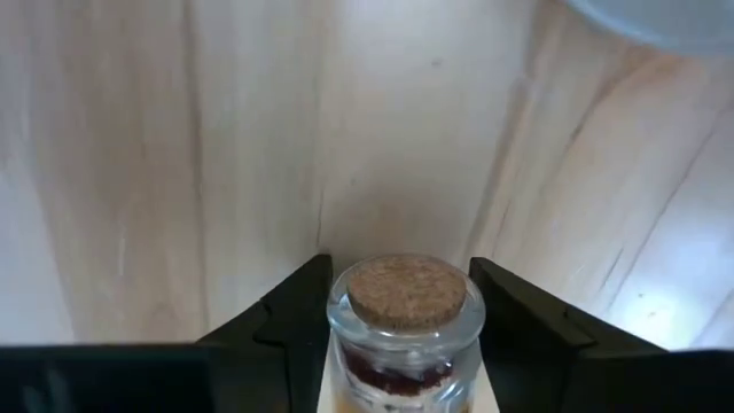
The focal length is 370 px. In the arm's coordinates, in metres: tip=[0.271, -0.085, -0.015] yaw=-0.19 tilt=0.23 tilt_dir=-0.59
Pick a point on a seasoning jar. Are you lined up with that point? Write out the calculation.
Seasoning jar: pixel (406, 304)
Going straight down, the gripper lands at: (404, 271)
Offset right in the image ~ -0.007 m
Offset up in the image ~ 0.011 m (measured parallel to the ground, though from here the point appears below the landing spot)
Image right, in the arm's axes = (cos(yaw), sin(yaw)) = (cos(-0.19), sin(-0.19)) = (0.982, -0.189)
Image up, in the arm's axes = (-sin(yaw), cos(yaw)) = (0.189, 0.982)
Move = offset right * image right + offset up * image up = -0.007 * (0.982, -0.189) + 0.011 * (0.189, 0.982) = (-0.005, 0.012) m
Goal = tip + move = (0.271, -0.085) + (-0.005, 0.012) = (0.266, -0.073) m
Distance to move = sqrt((-0.005)**2 + 0.012**2) = 0.013 m
Lined up (within 0.02 m)? 0.013 < 0.02, so yes
